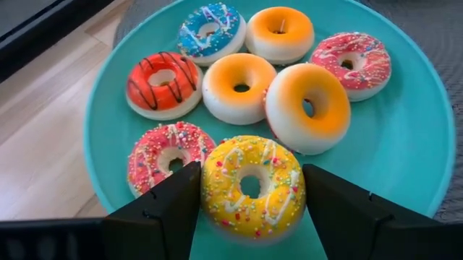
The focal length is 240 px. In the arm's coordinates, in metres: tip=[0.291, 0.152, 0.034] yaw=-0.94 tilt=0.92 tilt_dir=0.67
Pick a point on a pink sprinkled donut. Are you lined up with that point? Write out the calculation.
Pink sprinkled donut: at (166, 156)
Spot straight below the gripper: (255, 172)
Offset right in the picture ≈ -0.046 m
Offset up in the picture ≈ 0.013 m
Picture right, in the arm's axes = (cos(yaw), sin(yaw)) = (cos(-0.94), sin(-0.94)) = (0.590, -0.808)
Picture up, in the arm's axes = (-sin(yaw), cos(yaw)) = (0.808, 0.590)
Move = offset right · picture right + offset up · picture up = -0.046 · (0.590, -0.808) + 0.013 · (0.808, 0.590) = (-0.017, 0.045) m
New position = tip + move = (0.291, 0.152) + (-0.017, 0.045) = (0.274, 0.197) m
Length of the move = √((-0.017)² + 0.045²) = 0.048 m
Lined up (within 0.02 m)? 0.048 ≥ 0.02, so no
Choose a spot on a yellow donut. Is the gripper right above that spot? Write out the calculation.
Yellow donut: at (216, 189)
Spot straight below the gripper: (255, 172)
Offset right in the picture ≈ -0.017 m
Offset up in the picture ≈ -0.013 m
Picture right, in the arm's axes = (cos(yaw), sin(yaw)) = (cos(-0.94), sin(-0.94)) = (0.590, -0.808)
Picture up, in the arm's axes = (-sin(yaw), cos(yaw)) = (0.808, 0.590)
Move = offset right · picture right + offset up · picture up = -0.017 · (0.590, -0.808) + (-0.013) · (0.808, 0.590) = (-0.021, 0.006) m
New position = tip + move = (0.291, 0.152) + (-0.021, 0.006) = (0.270, 0.158) m
Length of the move = √((-0.021)² + 0.006²) = 0.022 m
Lined up (within 0.02 m)? 0.022 ≥ 0.02, so no
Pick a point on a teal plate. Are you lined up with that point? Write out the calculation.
Teal plate: at (405, 166)
Spot straight below the gripper: (255, 172)
Offset right in the picture ≈ 0.076 m
Offset up in the picture ≈ 0.005 m
Picture right, in the arm's axes = (cos(yaw), sin(yaw)) = (cos(-0.94), sin(-0.94)) = (0.590, -0.808)
Picture up, in the arm's axes = (-sin(yaw), cos(yaw)) = (0.808, 0.590)
Move = offset right · picture right + offset up · picture up = 0.076 · (0.590, -0.808) + 0.005 · (0.808, 0.590) = (0.049, -0.058) m
New position = tip + move = (0.291, 0.152) + (0.049, -0.058) = (0.340, 0.094) m
Length of the move = √(0.049² + (-0.058)²) = 0.076 m
Lined up (within 0.02 m)? 0.076 ≥ 0.02, so no
